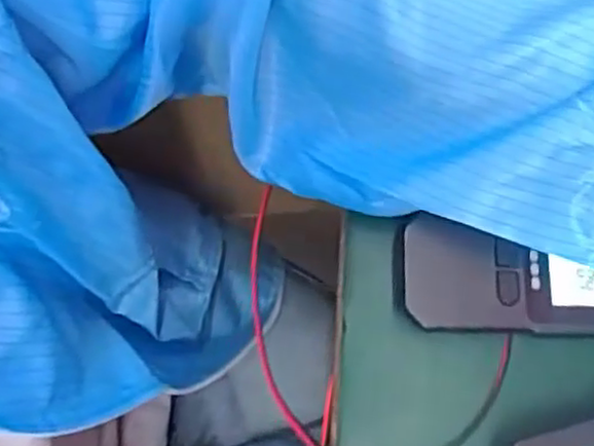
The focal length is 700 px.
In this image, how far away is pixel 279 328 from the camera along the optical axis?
0.525 m

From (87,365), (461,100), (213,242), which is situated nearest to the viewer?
(461,100)

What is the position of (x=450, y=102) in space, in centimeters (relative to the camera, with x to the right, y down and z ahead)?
(6.8, -5.3, 30.1)

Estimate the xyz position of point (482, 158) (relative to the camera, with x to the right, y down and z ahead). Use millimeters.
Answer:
(76, -26, 279)

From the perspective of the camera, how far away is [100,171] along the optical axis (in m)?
0.303

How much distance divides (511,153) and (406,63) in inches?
2.52

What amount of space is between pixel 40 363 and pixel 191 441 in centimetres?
22.8

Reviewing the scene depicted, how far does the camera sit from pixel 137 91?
325 mm

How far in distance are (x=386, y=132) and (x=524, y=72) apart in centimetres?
7.1

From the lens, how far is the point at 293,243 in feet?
1.990

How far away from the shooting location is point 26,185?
0.290 metres

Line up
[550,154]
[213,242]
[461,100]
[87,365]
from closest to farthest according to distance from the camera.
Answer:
[550,154]
[461,100]
[87,365]
[213,242]

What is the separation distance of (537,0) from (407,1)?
5.7cm

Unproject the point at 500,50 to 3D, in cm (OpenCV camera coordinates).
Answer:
(8.7, -7.4, 28.7)

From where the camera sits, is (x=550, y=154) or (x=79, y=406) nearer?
(x=550, y=154)

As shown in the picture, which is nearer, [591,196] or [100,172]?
[591,196]

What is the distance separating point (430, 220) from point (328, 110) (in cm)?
7.3

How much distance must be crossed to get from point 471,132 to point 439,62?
0.111 feet

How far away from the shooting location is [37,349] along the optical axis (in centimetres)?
29.4

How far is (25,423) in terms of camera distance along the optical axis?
0.283m

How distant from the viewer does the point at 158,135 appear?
523mm

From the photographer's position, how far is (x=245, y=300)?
0.517 m

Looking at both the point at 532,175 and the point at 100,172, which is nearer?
the point at 532,175
